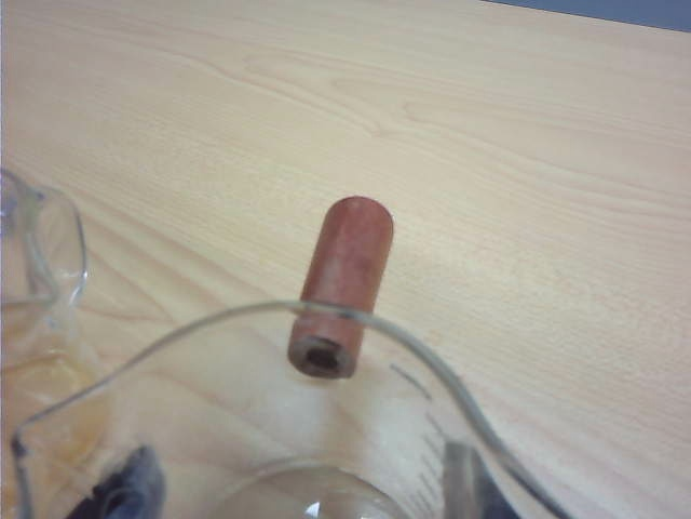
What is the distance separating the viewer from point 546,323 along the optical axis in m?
0.151

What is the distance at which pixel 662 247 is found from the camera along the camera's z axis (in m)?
0.177

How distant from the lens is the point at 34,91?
280mm

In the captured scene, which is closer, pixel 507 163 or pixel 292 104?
pixel 507 163

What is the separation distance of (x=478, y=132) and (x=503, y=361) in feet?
0.447

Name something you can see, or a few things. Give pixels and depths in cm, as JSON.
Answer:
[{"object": "brown handle", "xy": [340, 282], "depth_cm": 10.2}]

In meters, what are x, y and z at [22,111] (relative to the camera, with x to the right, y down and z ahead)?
(-0.175, -0.078, 0.262)

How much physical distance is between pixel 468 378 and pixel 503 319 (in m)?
0.026

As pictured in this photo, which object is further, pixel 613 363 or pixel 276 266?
pixel 276 266

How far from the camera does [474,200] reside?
0.652 feet

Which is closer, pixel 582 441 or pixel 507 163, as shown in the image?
pixel 582 441

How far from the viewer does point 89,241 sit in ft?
0.597

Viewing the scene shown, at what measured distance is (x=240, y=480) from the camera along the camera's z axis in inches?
4.55

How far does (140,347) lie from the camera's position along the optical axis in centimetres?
14.6

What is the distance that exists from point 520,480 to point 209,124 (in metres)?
0.210

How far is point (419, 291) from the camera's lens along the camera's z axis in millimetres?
162

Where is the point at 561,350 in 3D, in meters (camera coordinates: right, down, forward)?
(0.061, 0.027, 0.144)

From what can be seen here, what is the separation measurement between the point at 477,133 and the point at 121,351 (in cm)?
18.3
